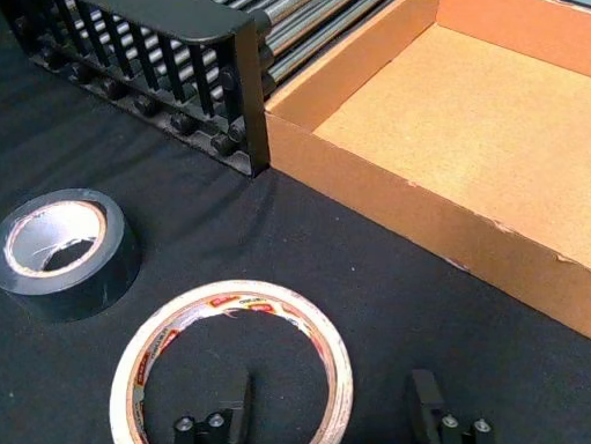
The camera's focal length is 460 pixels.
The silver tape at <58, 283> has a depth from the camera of 19.0 centimeters.
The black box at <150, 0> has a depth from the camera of 20.6 centimeters.
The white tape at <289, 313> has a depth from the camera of 20.0 centimeters.
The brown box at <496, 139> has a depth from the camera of 27.0 centimeters.
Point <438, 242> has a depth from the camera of 20.9 centimeters.
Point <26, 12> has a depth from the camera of 31.8 centimeters.
